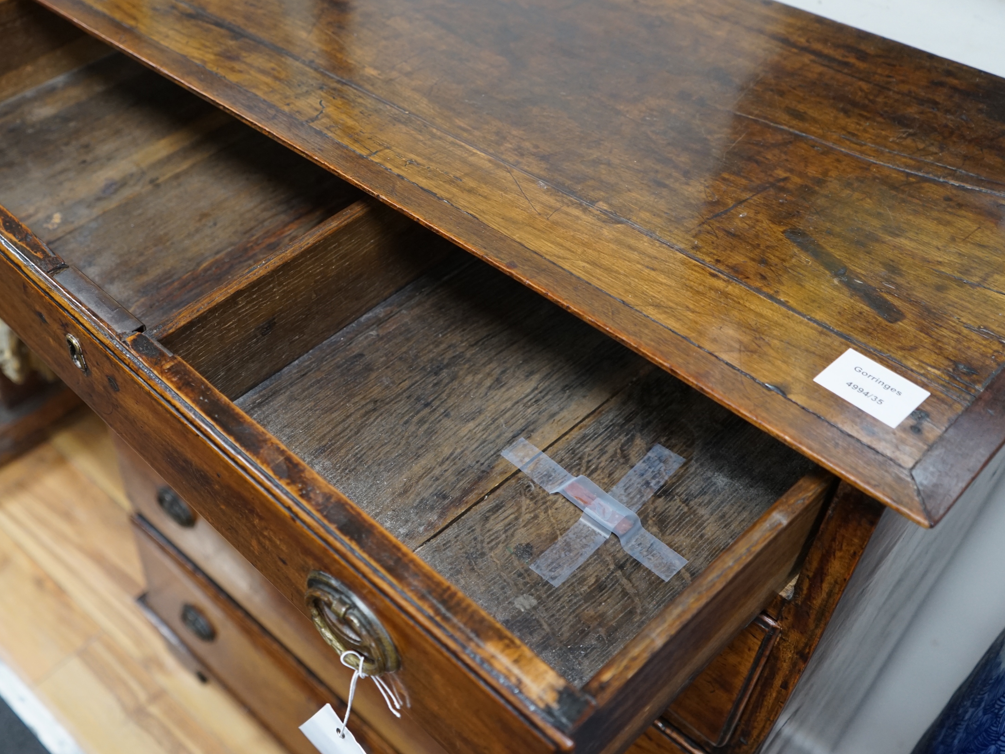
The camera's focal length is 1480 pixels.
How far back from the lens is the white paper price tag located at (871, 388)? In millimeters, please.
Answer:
~964 millimeters
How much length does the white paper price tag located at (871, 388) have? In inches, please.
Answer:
~2.6 inches
